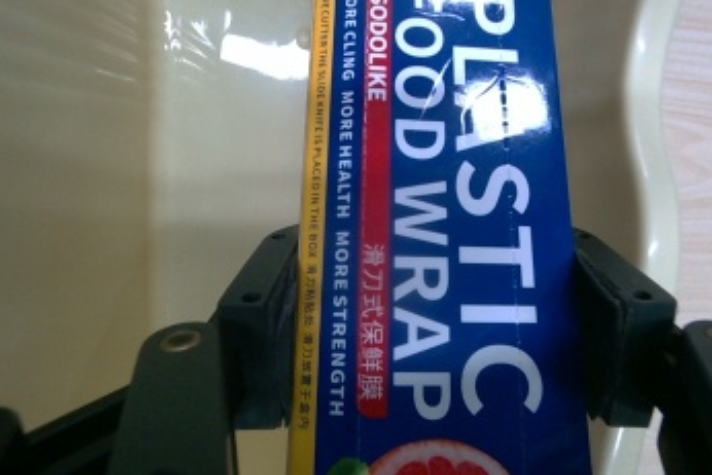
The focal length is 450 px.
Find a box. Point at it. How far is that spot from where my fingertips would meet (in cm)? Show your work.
Where the fingertips would meet: pixel (421, 258), depth ≈ 11.4 cm
Box: pixel (439, 367), depth ≈ 8.0 cm
Ahead = object depth - fingertip depth = 8.0 - 11.4 = -3.4 cm
Right of the fingertips ≈ 0.1 cm
Down from the fingertips ≈ 1.7 cm
Straight-line distance = √(ahead² + right² + down²) = √((-3.4)² + 0.1² + 1.7²) = 3.8 cm
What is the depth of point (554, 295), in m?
0.09
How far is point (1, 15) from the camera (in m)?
0.12
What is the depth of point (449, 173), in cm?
8.9
